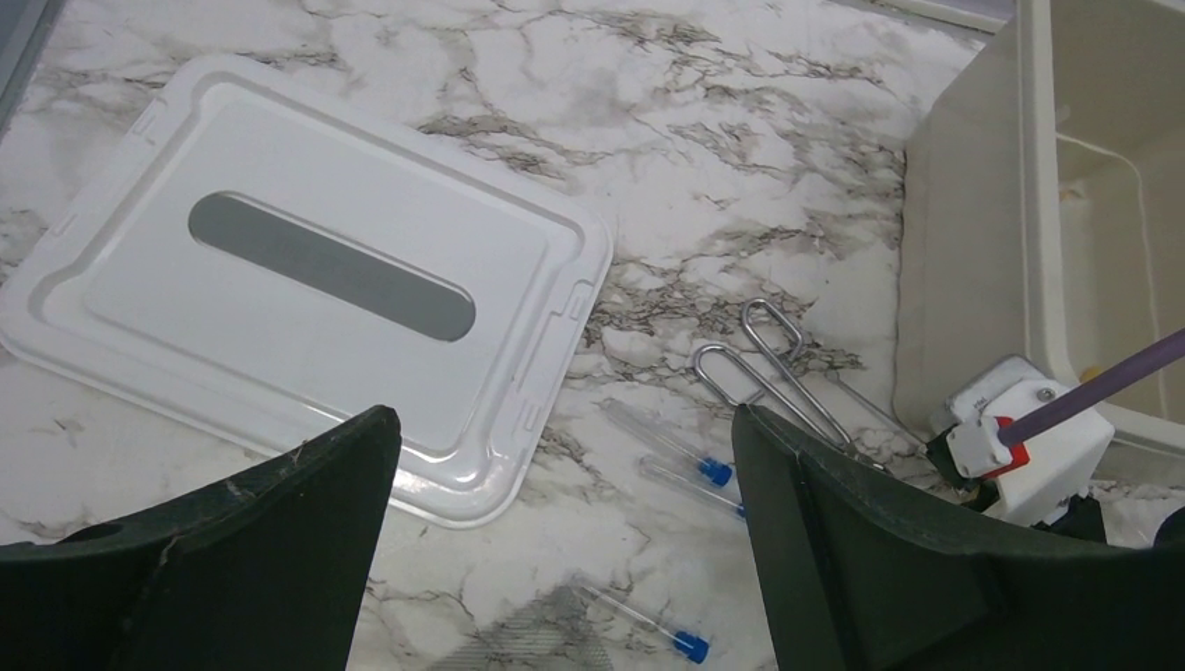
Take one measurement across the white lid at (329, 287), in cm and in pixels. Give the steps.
Physical size ≈ 28.8 cm
Opposite edges: (85, 188), (561, 381)
Apparent size = √((561 - 85)² + (381 - 188)²) = 514 px
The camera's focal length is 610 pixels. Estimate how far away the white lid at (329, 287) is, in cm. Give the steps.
Depth = focal length · physical size / apparent size = 610 · 28.8 / 514 = 34.2 cm
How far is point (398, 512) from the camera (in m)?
0.33
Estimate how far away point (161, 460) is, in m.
0.31
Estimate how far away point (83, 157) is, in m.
0.35
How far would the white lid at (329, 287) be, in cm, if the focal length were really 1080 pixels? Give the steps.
Depth = focal length · physical size / apparent size = 1080 · 28.8 / 514 = 60.5 cm
